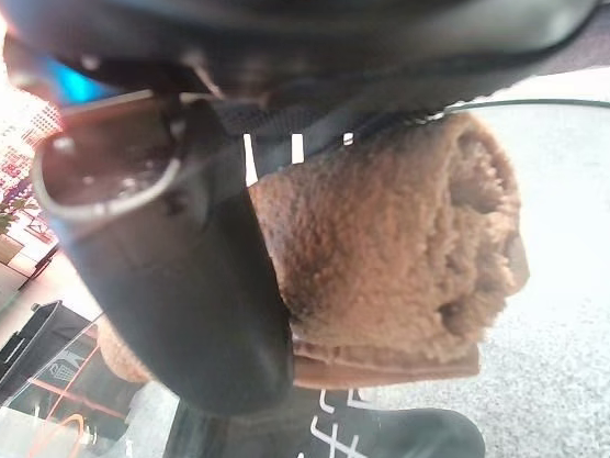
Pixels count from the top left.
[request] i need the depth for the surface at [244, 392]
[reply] Somewhere near 7.7 cm.
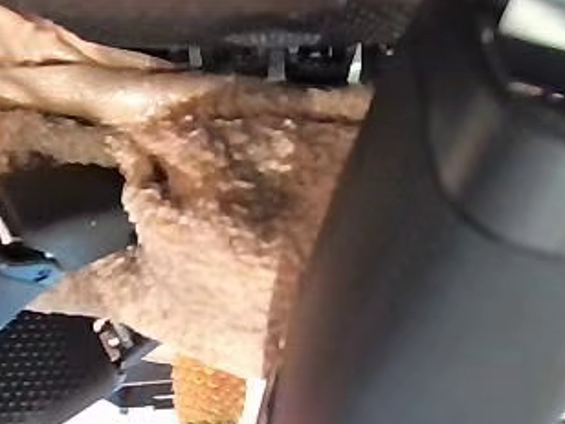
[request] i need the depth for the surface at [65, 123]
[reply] Somewhere near 13.4 cm.
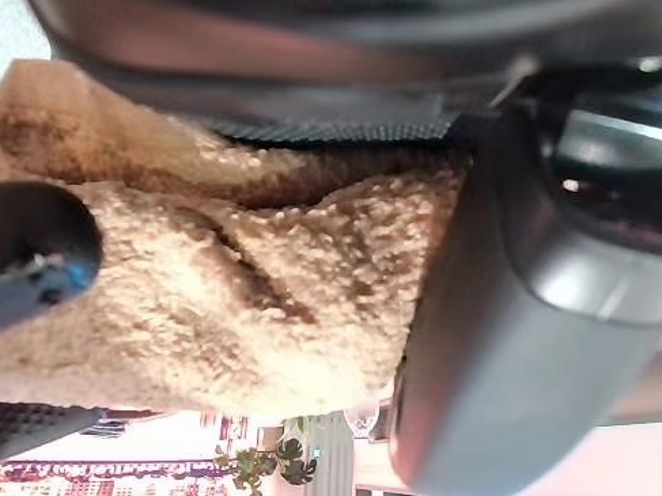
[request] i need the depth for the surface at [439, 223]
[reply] Somewhere near 7.1 cm.
